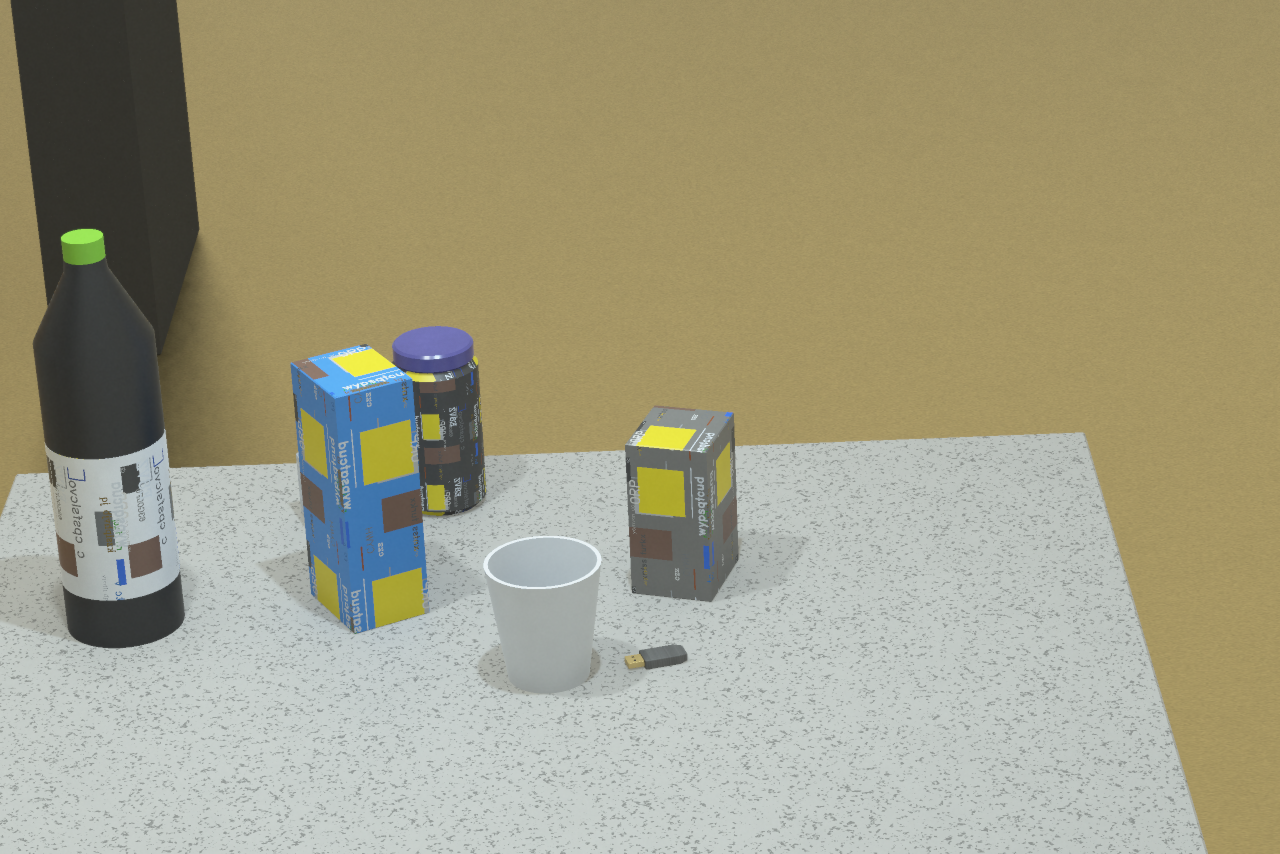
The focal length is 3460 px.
Seen from the camera, the box at <360, 487> lies at a depth of 2.5 m.
Weighing the spot at <61, 295> against the spot at <1196, 398> for camera distance, the nearer is the spot at <61, 295>.
The jar at <445, 416> lies at roughly 2.7 m from the camera.
The Euclidean distance from the jar at <445, 416> to the box at <360, 487> measures 0.2 m.
